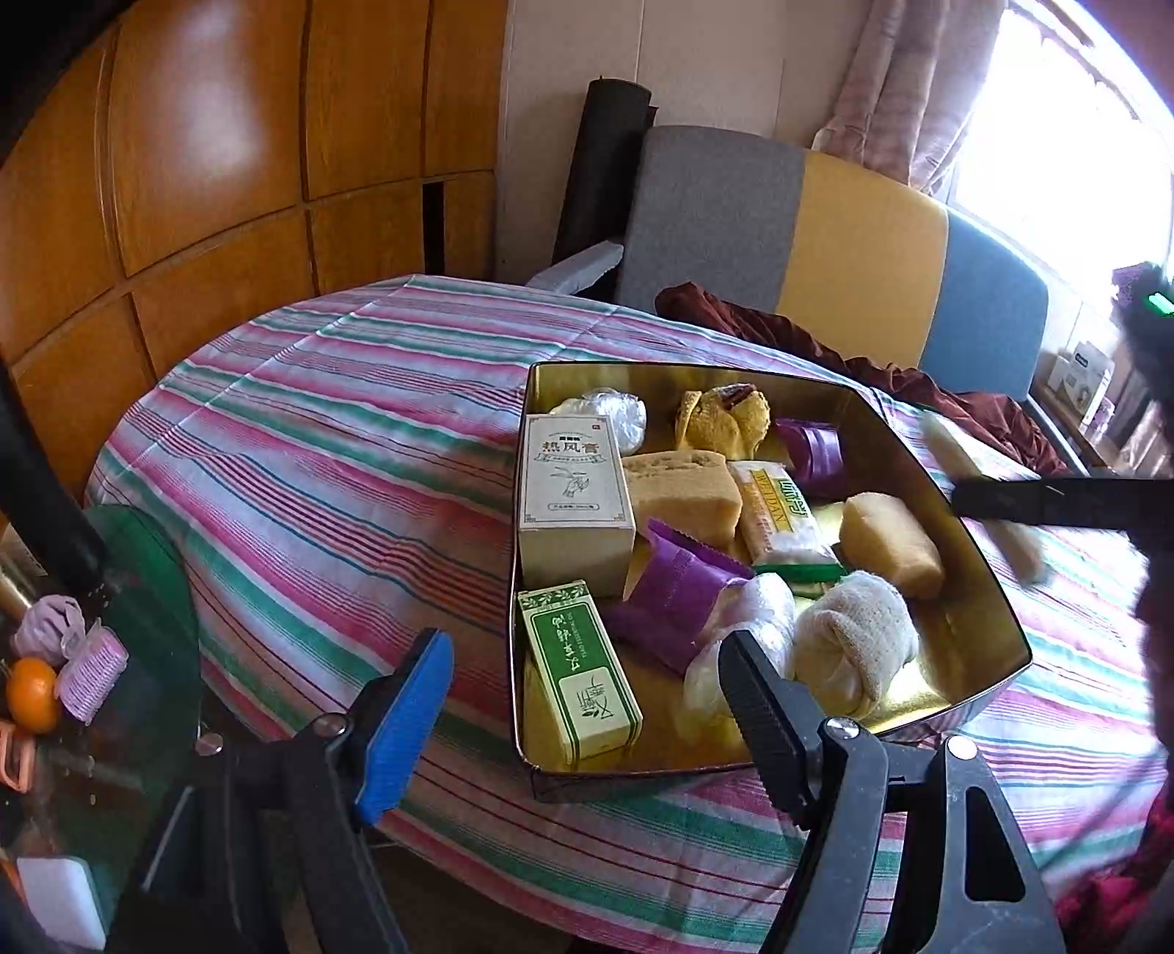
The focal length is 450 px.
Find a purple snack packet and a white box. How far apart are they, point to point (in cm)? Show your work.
Purple snack packet: at (666, 610), depth ≈ 19.3 cm
White box: at (577, 525), depth ≈ 19.7 cm
Difference in the image plane ≈ 5.5 cm
Depth difference = 19.7 − 19.3 = 0.4 cm
Distance = √(difference in the image plane² + depth difference²) = √(5.5² + 0.4²) = 5.5 cm
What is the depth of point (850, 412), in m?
0.34
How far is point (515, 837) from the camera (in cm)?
14.8
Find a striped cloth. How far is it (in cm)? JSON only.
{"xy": [323, 461], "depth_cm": 30.2}
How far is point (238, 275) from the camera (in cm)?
51.4
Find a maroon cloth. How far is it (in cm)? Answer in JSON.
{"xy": [760, 326], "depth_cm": 59.4}
